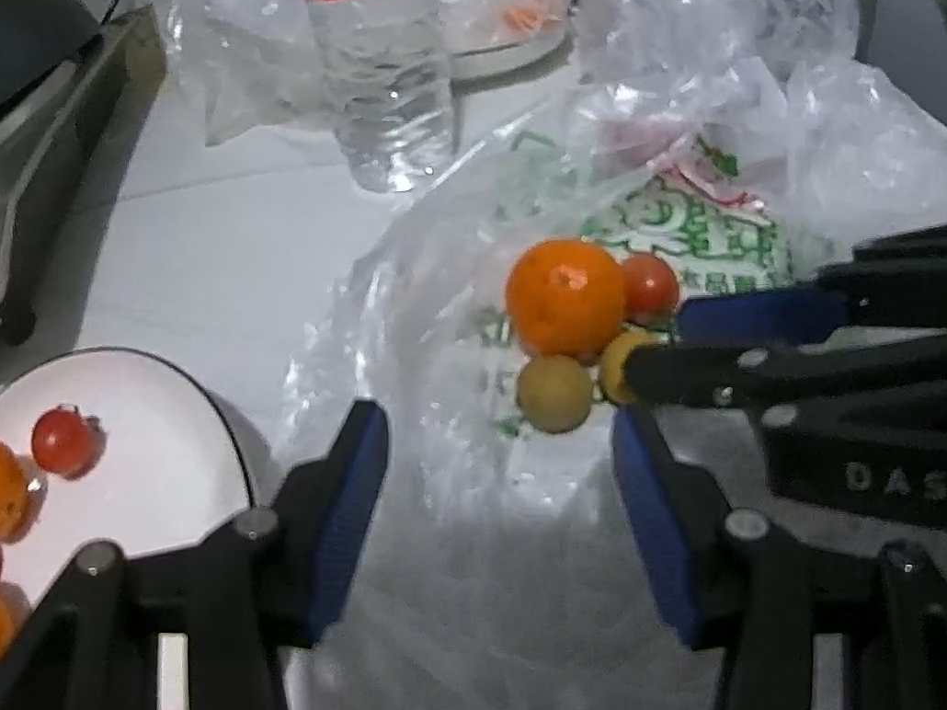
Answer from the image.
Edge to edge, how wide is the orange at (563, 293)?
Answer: 42 mm
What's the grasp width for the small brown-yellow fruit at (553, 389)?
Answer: About 25 mm across.
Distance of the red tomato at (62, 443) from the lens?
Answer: Depth: 160 mm.
